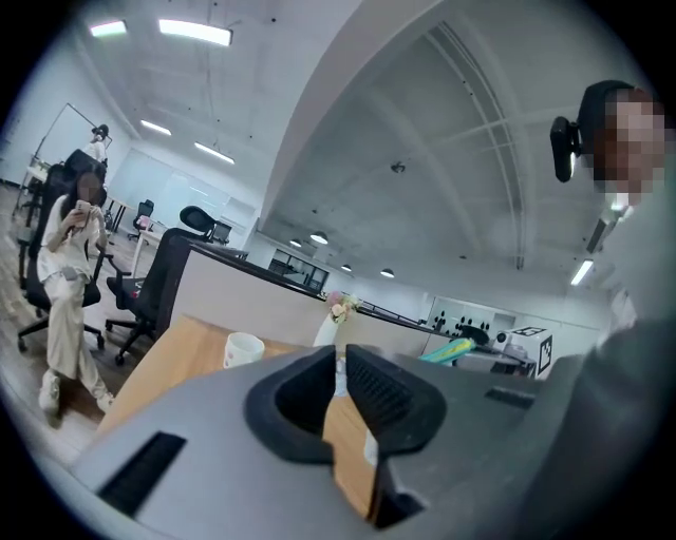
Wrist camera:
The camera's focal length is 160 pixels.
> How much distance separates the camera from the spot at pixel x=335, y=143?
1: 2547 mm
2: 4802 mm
1
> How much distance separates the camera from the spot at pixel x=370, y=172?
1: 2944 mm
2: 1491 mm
1
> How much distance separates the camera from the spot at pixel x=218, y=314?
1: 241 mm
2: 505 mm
2
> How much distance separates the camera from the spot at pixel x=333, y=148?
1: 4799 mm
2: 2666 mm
2
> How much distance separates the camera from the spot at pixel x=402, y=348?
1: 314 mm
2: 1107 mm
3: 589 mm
2
